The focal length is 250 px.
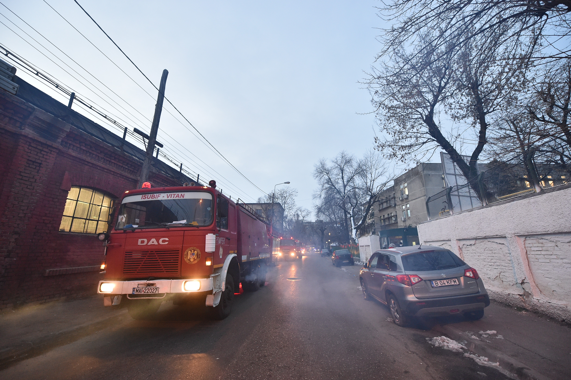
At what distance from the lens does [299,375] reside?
3.09 m

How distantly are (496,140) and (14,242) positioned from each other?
10432mm

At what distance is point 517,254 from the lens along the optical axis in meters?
5.79

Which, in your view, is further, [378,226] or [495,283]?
[378,226]

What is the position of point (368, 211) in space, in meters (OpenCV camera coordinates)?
(9.58, 2.46, 28.36)

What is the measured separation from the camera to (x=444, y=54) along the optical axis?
4.21 meters

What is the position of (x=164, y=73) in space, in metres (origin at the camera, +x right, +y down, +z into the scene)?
(-4.09, -3.92, 8.33)

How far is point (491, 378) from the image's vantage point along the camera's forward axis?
2.93m

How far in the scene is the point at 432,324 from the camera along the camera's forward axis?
16.3 ft

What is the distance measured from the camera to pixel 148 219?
530 cm

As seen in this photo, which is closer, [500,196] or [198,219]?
[198,219]

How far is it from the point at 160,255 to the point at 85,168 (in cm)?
519

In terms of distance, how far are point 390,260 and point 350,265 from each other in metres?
18.2

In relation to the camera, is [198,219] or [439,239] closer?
[198,219]

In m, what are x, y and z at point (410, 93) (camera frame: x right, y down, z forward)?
(2.61, -2.01, 5.13)

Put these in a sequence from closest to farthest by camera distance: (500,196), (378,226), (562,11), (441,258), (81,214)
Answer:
(562,11)
(441,258)
(500,196)
(81,214)
(378,226)

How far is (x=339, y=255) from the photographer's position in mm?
22844

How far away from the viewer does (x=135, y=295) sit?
4.50 m

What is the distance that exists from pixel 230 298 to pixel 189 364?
2743 mm

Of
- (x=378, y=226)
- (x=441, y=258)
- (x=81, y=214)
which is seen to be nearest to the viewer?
(x=441, y=258)

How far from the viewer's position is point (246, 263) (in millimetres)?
7918

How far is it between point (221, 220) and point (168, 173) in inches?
331

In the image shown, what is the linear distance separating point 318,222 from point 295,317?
5057 cm
